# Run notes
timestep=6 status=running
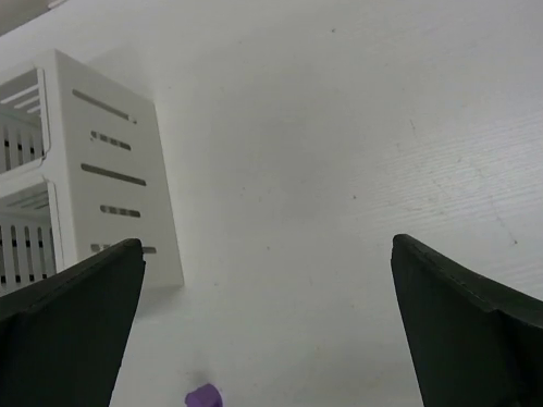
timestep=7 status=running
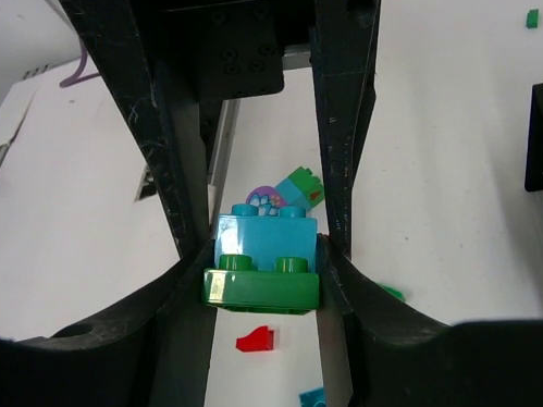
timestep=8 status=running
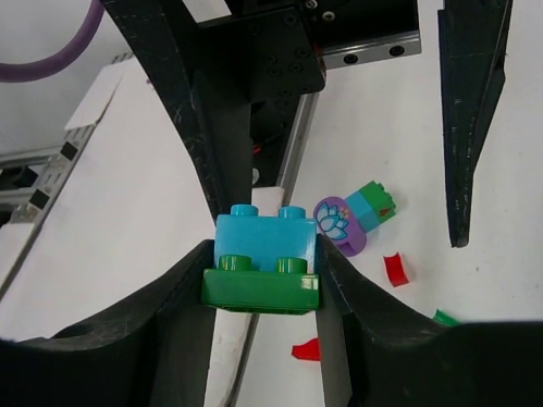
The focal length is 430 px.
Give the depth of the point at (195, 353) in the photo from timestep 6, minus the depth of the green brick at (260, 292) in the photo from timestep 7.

279 mm

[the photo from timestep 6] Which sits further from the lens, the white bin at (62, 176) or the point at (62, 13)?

the point at (62, 13)

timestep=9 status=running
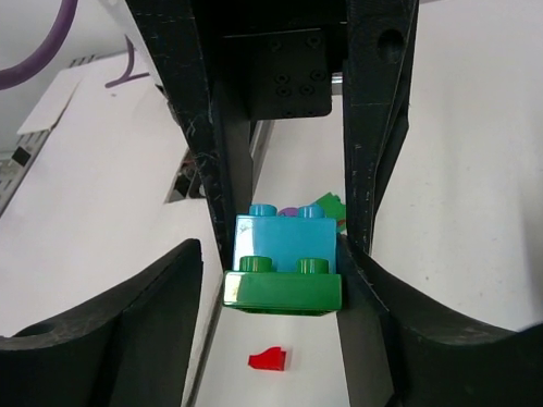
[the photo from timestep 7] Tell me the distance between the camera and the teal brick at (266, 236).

135 mm

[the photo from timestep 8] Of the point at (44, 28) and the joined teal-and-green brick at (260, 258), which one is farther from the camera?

the point at (44, 28)

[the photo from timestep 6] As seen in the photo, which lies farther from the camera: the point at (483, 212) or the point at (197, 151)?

the point at (197, 151)

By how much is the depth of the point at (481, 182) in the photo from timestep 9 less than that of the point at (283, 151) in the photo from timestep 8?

137 mm

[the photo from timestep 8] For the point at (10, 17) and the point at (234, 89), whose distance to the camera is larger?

the point at (10, 17)

